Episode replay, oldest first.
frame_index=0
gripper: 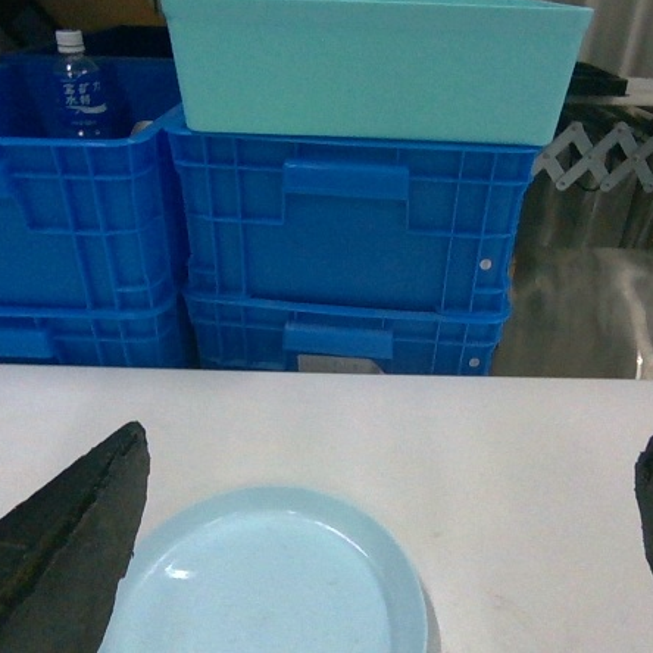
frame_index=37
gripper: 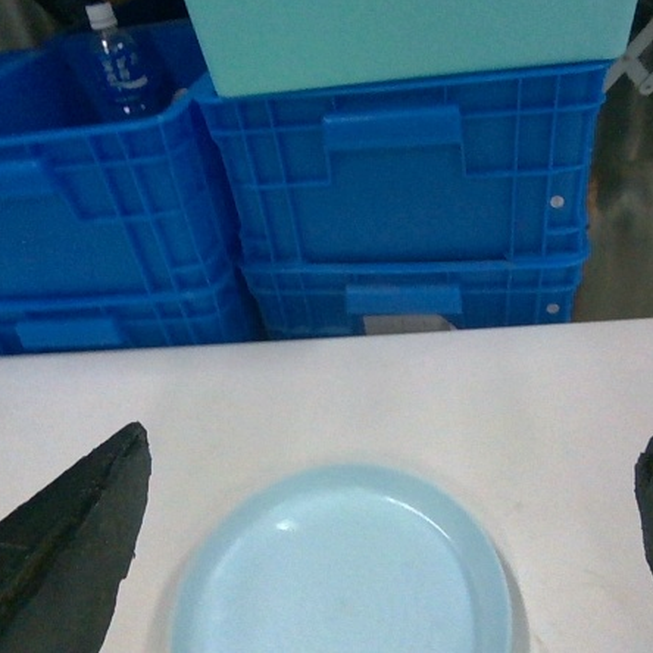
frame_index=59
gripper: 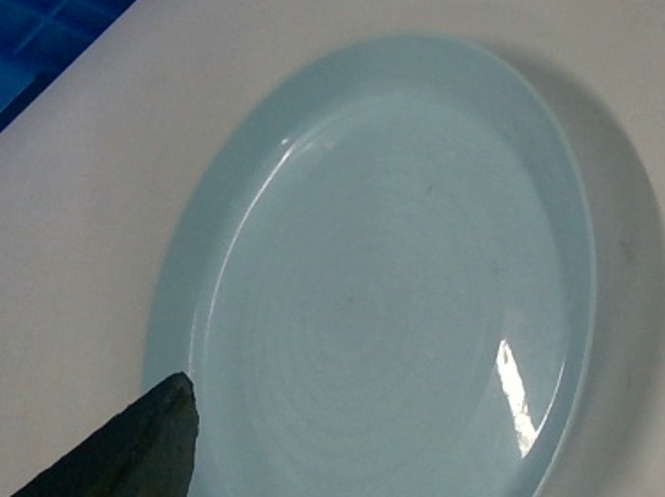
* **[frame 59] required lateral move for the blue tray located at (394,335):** left
